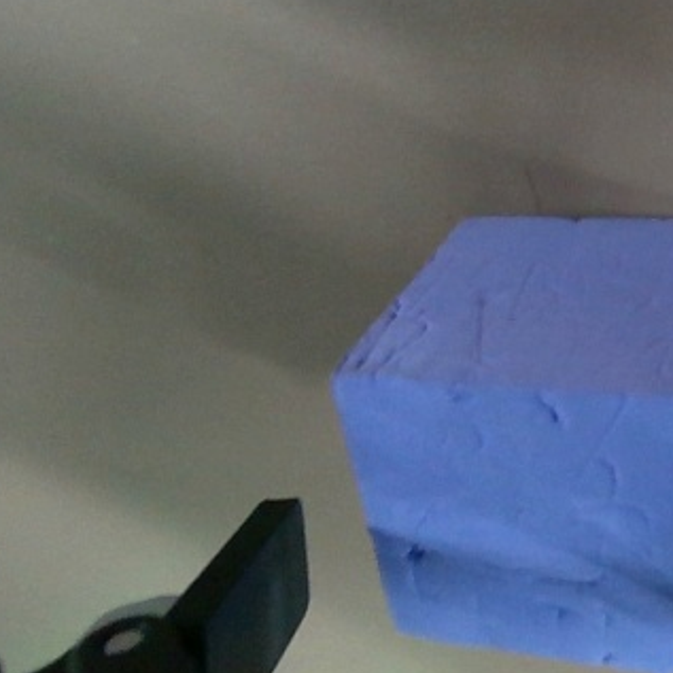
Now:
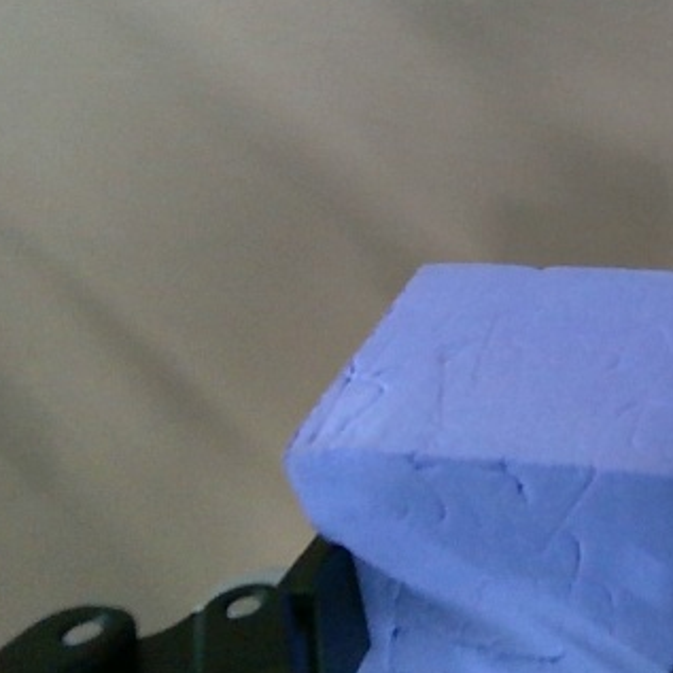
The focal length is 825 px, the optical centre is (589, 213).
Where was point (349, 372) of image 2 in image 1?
moved
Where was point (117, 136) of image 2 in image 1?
out of view
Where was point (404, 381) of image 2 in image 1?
moved
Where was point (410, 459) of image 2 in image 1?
moved
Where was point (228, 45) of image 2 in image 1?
out of view
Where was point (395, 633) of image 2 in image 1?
moved
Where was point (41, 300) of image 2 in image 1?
out of view
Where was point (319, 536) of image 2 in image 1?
on the gripper
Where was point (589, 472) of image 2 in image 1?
moved
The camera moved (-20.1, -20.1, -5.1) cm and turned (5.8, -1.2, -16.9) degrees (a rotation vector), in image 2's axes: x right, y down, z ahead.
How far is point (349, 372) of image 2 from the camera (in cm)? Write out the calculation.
Match in image 1: it moved, so can't triangulate
Depth by eye: about 13.7 cm
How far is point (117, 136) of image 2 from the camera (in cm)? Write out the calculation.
Match in image 1: out of view, so can't triangulate
Depth by eye: about 28.5 cm
